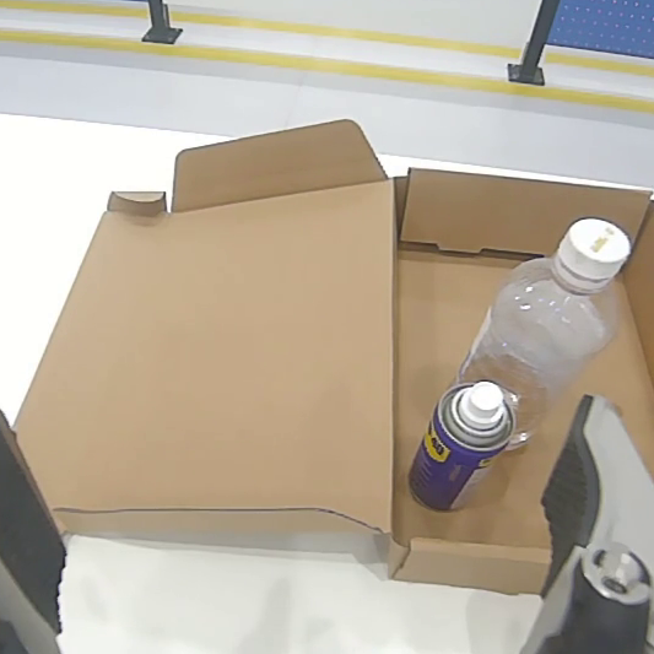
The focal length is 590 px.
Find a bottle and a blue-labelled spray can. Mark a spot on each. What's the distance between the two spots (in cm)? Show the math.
Bottle: pixel (552, 317), depth ≈ 31.4 cm
Blue-labelled spray can: pixel (470, 425), depth ≈ 31.9 cm
Difference across the image ≈ 7.2 cm
Depth difference = 31.9 - 31.4 = 0.5 cm
Distance = sqrt(difference across the image^2 + depth difference^2) = sqrt(7.2^2 + 0.5^2) = 7.2 cm
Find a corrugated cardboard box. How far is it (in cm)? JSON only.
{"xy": [252, 353], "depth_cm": 42.2}
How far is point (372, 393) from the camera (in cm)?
37.5
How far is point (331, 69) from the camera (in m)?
2.27
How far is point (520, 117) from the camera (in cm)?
209.6
